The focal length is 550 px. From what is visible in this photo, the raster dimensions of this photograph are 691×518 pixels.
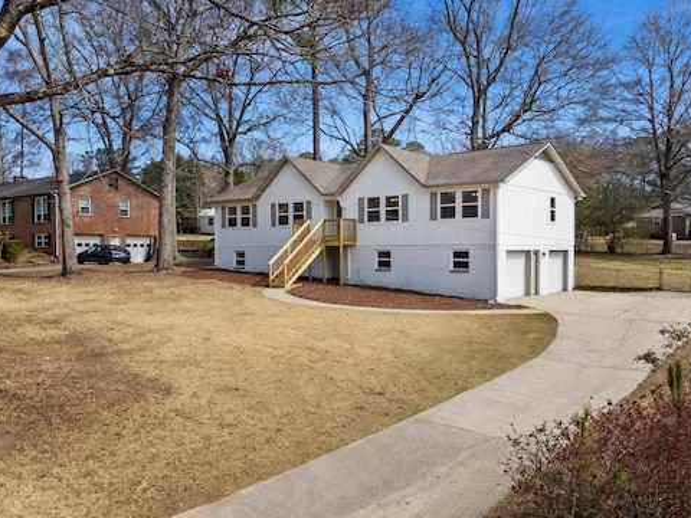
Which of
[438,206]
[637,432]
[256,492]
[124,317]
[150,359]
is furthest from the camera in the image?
[438,206]

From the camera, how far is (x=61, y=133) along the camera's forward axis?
21204 millimetres

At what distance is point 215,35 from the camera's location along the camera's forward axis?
723 centimetres

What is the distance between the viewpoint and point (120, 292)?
18166mm

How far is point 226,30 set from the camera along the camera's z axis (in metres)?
7.41

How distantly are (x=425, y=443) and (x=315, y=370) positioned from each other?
3187mm

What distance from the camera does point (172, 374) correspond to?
325 inches

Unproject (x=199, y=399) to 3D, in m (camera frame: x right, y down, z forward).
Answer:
(-1.94, 1.87, 7.32)

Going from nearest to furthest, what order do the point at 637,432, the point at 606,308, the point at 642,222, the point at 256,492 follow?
the point at 637,432 → the point at 256,492 → the point at 606,308 → the point at 642,222

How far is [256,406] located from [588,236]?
42.5 m

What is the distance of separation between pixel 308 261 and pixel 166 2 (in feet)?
55.6

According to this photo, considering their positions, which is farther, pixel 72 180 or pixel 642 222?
pixel 642 222

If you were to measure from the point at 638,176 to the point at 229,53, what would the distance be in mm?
44411

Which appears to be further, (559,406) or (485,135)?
(485,135)

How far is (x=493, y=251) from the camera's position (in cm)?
2081

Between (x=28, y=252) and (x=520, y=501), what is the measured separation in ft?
121

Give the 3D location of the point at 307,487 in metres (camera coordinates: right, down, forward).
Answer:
(-0.35, 2.10, 5.07)

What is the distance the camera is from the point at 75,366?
8.27 metres

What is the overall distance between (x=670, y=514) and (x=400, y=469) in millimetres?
2497

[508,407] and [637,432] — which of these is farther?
[508,407]

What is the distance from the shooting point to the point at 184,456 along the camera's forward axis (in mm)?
5646

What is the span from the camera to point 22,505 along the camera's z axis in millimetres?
4455

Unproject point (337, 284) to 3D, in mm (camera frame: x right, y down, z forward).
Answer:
(-356, 1119, 24497)
